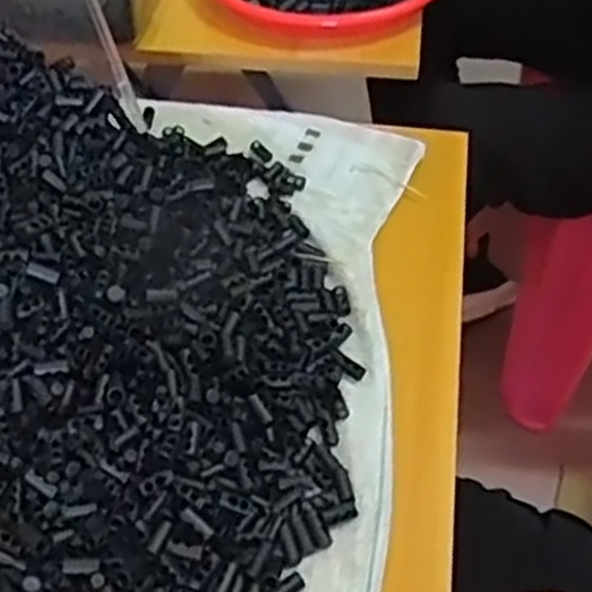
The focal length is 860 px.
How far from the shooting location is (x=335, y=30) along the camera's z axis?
0.716 metres

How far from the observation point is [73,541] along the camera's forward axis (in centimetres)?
42.4

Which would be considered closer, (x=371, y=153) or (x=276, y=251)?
(x=276, y=251)

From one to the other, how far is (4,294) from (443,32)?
0.710 m

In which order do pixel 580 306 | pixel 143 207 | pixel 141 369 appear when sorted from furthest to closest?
pixel 580 306 → pixel 143 207 → pixel 141 369

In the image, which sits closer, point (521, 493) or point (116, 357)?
point (116, 357)

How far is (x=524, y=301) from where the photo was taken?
1.066 meters

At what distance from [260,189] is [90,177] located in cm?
12.8

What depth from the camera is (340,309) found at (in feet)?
1.751

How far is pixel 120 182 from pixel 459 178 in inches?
9.80

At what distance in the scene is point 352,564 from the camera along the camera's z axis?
436 millimetres

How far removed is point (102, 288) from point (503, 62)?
71.1cm

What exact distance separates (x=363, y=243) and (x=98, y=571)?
0.271 meters

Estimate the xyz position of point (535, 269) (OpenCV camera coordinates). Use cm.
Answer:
(28.4, -3.2, 104.1)

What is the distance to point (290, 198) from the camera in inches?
23.67

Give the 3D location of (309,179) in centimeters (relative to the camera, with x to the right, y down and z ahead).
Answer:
(0.9, -8.3, 61.8)

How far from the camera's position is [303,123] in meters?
0.663

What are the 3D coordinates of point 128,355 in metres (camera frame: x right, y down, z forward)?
(-0.094, 0.033, 0.477)

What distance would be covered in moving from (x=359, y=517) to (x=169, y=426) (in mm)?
109

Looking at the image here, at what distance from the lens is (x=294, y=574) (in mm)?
427

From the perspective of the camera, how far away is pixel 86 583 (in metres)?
0.419

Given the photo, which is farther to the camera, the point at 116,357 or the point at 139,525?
the point at 116,357

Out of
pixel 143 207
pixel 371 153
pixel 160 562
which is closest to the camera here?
pixel 160 562
